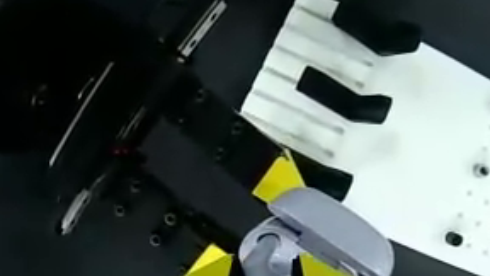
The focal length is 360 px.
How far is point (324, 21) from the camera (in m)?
0.285
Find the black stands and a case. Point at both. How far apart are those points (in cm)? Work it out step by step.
Black stands: pixel (342, 96), depth: about 25.6 cm
Case: pixel (317, 229), depth: about 11.1 cm
Gap in the image plane: about 6.5 cm
Depth gap = 25.6 - 11.1 = 14.5 cm
Straight-line distance = sqrt(gap in the image plane^2 + depth gap^2) = sqrt(6.5^2 + 14.5^2) = 15.9 cm
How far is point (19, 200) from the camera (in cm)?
27.8
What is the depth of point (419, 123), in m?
0.273
